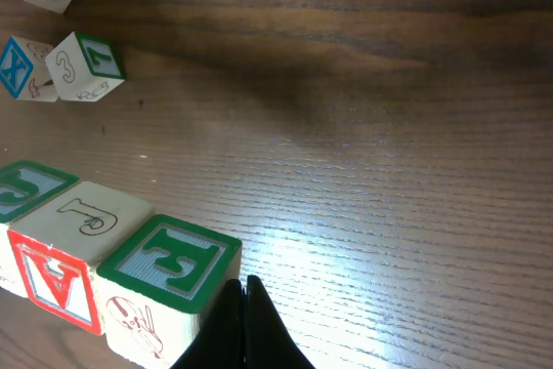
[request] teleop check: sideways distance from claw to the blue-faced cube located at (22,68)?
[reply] 13.7cm left.
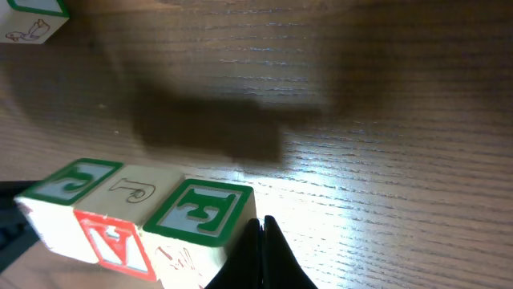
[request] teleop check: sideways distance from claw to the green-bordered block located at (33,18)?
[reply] 11.4cm left.
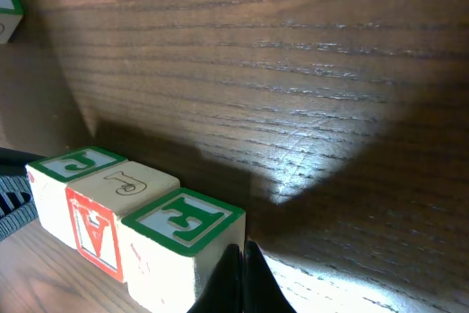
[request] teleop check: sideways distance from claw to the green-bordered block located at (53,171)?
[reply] 7.1cm left.
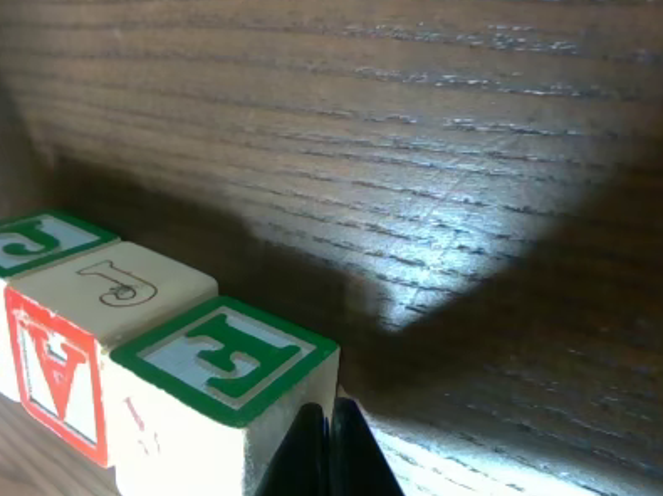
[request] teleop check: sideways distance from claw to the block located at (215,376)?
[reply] 1.6cm left.
